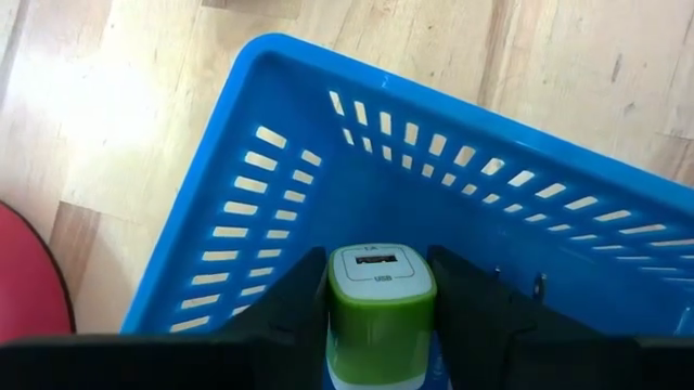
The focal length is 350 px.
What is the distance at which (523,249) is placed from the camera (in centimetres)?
11.3

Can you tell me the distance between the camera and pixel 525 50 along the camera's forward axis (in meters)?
0.12

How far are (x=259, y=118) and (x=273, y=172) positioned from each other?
0.02m

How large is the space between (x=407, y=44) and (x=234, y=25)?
0.218ft

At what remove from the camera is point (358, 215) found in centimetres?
12.3

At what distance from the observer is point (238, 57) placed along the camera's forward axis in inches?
2.88

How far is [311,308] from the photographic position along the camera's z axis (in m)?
0.07

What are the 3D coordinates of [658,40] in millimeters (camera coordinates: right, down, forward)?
(98, -50, 110)

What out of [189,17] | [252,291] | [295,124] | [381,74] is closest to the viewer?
[381,74]

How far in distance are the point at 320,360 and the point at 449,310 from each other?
3.3cm

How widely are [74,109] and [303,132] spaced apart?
0.368ft

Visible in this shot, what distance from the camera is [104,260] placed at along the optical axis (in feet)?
0.46

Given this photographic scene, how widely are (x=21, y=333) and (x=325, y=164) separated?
0.13m

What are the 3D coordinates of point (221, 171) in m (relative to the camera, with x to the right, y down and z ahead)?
(-0.030, -0.006, 0.081)

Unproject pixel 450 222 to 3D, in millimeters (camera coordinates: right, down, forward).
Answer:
(34, 8, 118)

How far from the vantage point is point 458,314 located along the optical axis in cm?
8.1

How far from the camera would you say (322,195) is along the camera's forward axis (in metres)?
0.12

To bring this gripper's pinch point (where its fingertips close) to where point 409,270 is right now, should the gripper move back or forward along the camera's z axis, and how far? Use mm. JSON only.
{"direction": "back", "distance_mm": 22}

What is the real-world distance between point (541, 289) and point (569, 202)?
42 mm

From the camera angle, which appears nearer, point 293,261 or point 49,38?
point 293,261

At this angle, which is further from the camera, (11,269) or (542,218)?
(11,269)

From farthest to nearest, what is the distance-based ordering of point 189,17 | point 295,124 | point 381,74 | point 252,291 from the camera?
1. point 189,17
2. point 252,291
3. point 295,124
4. point 381,74

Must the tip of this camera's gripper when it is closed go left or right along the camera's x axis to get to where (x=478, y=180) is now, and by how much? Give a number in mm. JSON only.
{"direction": "right", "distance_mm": 25}

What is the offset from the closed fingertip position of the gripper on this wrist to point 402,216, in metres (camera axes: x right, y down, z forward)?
(0.008, -0.013, 0.011)

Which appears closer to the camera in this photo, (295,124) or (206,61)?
(295,124)

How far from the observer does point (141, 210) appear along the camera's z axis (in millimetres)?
139

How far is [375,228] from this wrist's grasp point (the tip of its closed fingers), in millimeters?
15
